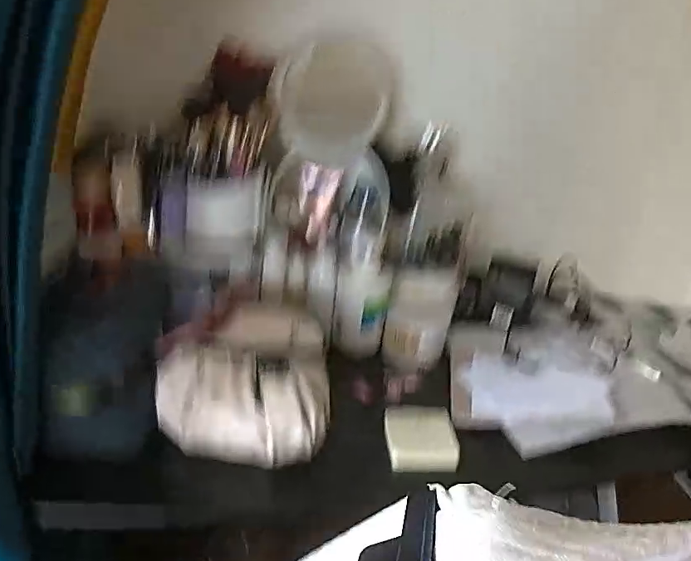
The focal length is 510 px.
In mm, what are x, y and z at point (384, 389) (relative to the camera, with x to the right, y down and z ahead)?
(49, 142, 653)

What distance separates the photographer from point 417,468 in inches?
20.68

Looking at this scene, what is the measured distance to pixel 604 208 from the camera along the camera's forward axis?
932 millimetres

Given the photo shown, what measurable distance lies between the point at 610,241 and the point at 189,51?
0.878 m

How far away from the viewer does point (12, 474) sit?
1.220 feet

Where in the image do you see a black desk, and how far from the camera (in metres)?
(294,494), 0.476 metres

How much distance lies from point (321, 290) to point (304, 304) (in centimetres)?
3.5

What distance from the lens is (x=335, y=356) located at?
0.710m

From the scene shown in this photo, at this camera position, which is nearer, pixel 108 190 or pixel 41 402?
pixel 41 402

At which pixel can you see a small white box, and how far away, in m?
[423, 440], 0.553 m

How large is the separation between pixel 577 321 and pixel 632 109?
0.450 m

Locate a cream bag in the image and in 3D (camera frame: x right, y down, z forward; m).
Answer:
(244, 402), at (-0.100, 0.115, 0.478)

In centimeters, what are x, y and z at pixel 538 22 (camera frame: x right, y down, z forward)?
(31.4, -46.9, 77.6)

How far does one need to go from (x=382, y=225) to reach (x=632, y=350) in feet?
1.682

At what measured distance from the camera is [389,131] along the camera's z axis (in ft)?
2.681

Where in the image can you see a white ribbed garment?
[610, 552]

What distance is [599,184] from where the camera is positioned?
91.0 centimetres

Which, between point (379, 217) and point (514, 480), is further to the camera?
point (379, 217)

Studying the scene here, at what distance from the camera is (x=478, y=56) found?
2.590ft

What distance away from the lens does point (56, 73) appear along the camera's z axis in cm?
30.1

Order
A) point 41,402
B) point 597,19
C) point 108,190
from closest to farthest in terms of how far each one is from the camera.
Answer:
point 41,402, point 108,190, point 597,19
